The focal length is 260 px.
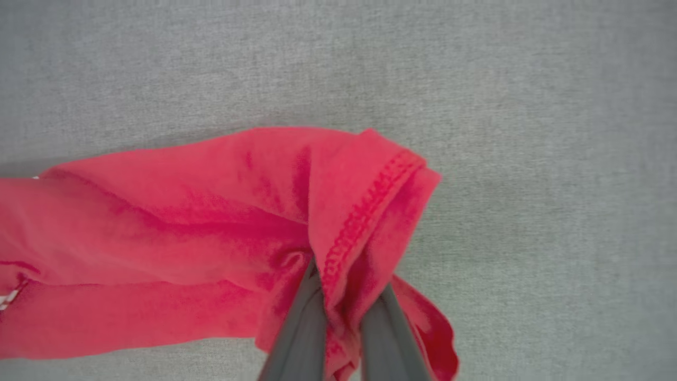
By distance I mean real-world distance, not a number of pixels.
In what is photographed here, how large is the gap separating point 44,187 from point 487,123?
0.828 ft

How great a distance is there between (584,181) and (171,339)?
251mm

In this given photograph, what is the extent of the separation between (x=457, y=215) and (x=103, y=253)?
7.37 inches

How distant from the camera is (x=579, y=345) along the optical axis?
138 millimetres

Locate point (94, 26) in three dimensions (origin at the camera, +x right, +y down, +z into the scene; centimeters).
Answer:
(-15.7, -10.4, 16.1)

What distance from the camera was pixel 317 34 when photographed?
0.149m

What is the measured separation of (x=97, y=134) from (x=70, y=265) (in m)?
0.079

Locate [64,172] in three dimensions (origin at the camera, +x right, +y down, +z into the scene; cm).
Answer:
(-15.7, -0.9, 14.4)

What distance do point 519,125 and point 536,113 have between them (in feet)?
0.039

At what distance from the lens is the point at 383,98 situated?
145 millimetres

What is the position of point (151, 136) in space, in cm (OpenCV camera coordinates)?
(-11.1, -3.1, 15.4)

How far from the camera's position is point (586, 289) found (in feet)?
0.448

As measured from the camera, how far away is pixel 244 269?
0.135 m

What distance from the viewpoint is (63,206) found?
0.447ft

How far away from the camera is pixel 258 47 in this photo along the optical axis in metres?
0.151

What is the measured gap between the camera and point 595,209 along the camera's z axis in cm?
13.8

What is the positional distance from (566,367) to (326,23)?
23.7cm

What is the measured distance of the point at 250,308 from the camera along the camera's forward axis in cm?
14.5
